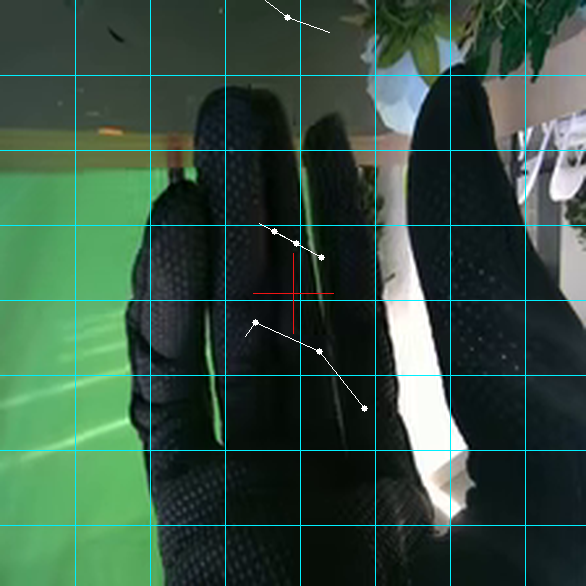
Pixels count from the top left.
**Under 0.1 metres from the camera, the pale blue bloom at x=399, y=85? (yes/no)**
No

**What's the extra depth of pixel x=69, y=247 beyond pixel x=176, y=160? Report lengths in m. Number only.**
0.705

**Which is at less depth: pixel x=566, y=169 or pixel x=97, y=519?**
pixel x=97, y=519

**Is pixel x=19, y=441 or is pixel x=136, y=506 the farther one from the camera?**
pixel x=136, y=506

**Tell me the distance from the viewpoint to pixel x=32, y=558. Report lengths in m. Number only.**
1.061

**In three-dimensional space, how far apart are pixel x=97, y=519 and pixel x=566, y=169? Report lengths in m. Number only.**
3.340

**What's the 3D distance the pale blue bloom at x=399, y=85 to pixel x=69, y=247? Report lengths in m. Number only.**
1.286

